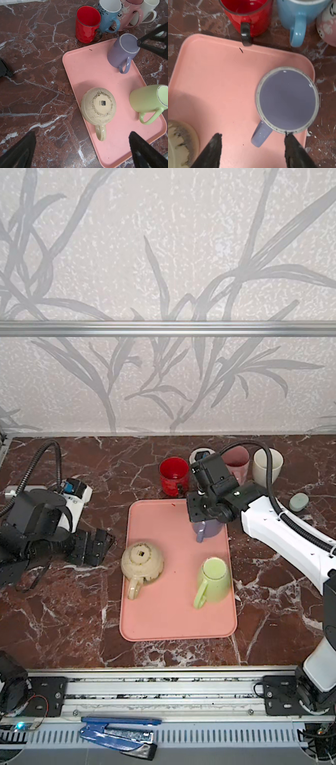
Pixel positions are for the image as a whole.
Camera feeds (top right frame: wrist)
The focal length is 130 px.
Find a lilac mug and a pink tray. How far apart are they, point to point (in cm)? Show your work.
Lilac mug: at (287, 101), depth ≈ 15.6 cm
Pink tray: at (215, 79), depth ≈ 26.2 cm
Difference in the image plane ≈ 11.7 cm
Depth difference = 26.2 - 15.6 = 10.6 cm
Total distance = sqrt(difference in the image plane^2 + depth difference^2) = sqrt(11.7^2 + 10.6^2) = 15.8 cm
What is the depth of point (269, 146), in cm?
22.7
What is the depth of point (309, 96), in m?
0.153
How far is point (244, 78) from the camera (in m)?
0.255
